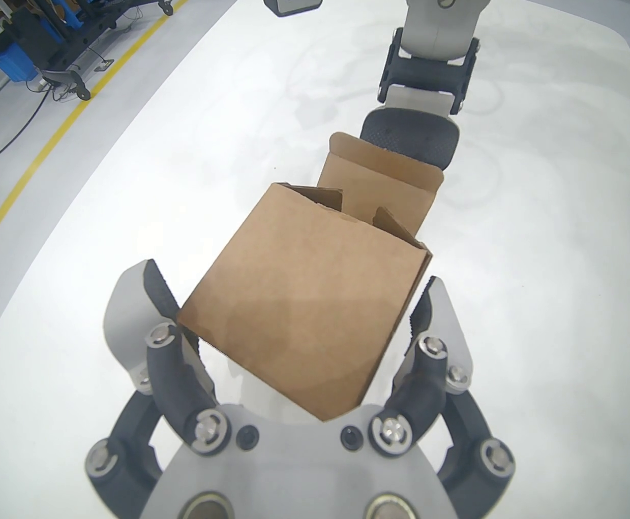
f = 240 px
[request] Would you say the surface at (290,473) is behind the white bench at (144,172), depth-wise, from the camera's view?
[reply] no
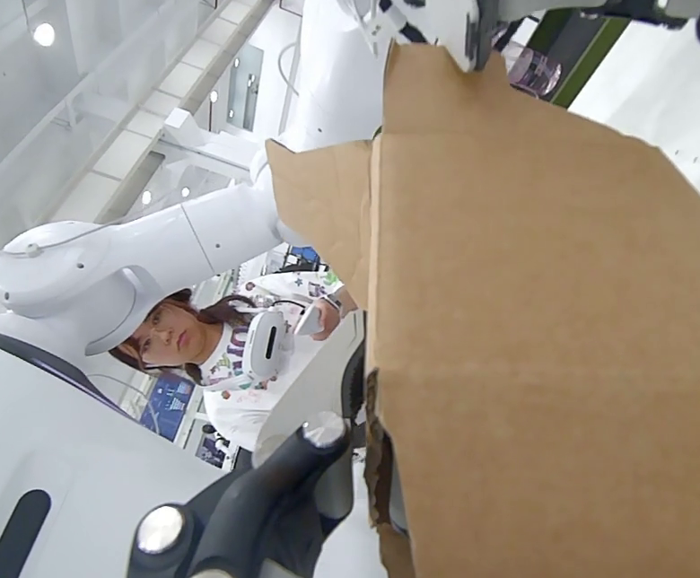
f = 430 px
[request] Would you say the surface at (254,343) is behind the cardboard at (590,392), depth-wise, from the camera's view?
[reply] yes
